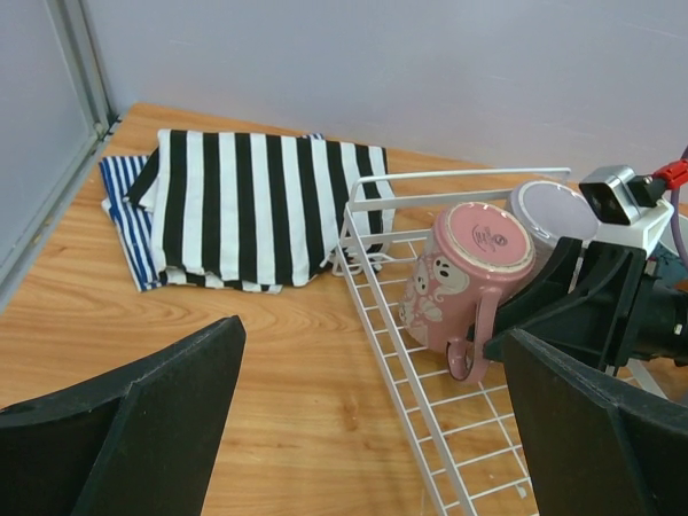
For alignment with the dish rack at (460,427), would you move the gripper left or right?
Options: left | right
right
so is the pink mug left of the tool tip or what
Options: Yes | No
No
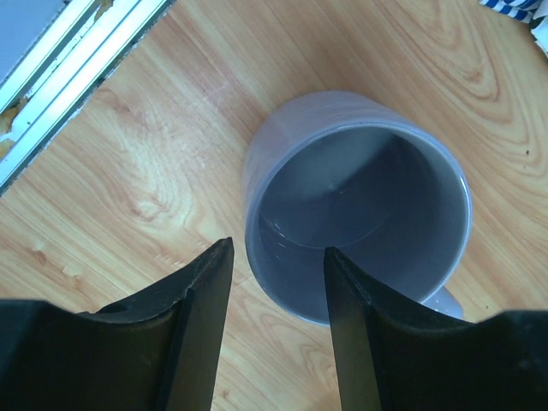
For alignment with the mug, would you move the gripper left or right?
Options: left | right
right
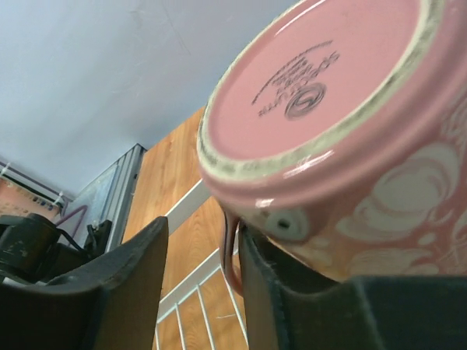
For alignment with the mug, would you move the gripper left or right?
Options: left | right
right
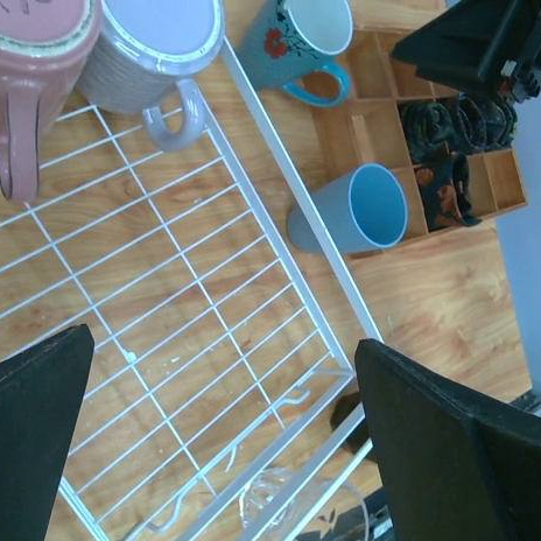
For alignment with the mug at (0,63), would you move the gripper left or right?
Options: right | left
left
